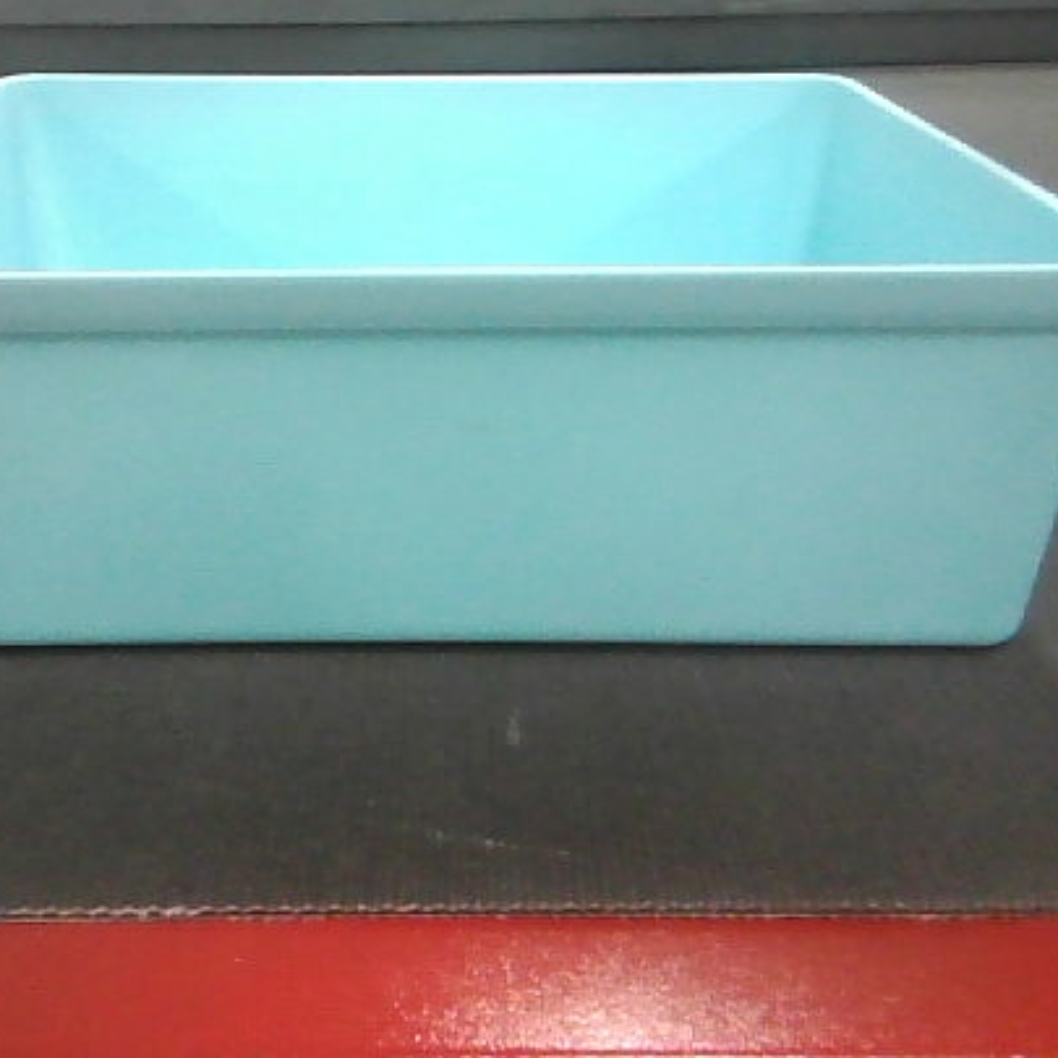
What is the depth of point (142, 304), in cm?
27.5
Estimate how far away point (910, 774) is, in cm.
27.7
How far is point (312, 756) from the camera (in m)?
0.28
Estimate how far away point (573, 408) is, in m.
0.29
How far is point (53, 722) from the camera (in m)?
0.30
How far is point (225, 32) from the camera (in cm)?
106.9
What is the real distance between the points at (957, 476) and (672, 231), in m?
0.23
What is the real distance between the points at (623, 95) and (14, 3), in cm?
74.6
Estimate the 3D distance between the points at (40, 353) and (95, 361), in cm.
1.2
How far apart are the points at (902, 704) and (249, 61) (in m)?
0.90
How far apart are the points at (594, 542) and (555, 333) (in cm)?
5.4
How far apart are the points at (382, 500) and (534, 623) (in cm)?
4.9
